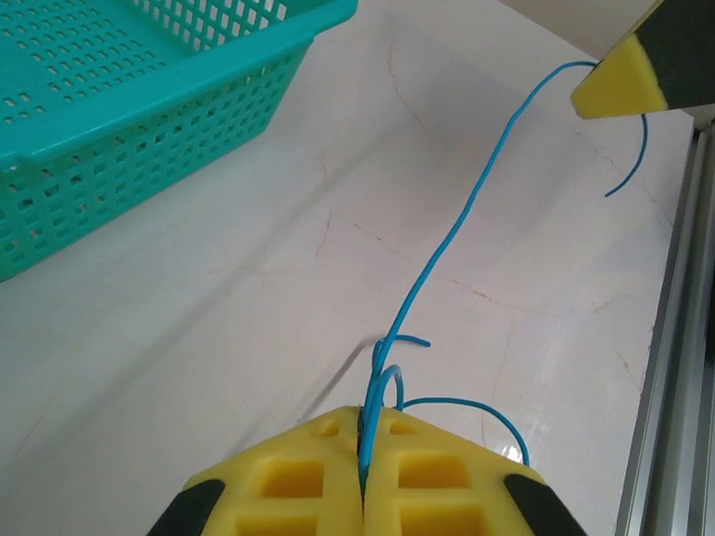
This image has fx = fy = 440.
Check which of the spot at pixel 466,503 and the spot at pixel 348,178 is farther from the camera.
The spot at pixel 348,178
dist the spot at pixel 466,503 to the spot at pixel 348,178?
11 in
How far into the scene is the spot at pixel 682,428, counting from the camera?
11 in
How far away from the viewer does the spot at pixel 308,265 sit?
10 in
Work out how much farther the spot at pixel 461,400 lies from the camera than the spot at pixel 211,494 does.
7 in
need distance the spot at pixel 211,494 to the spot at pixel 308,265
8 in
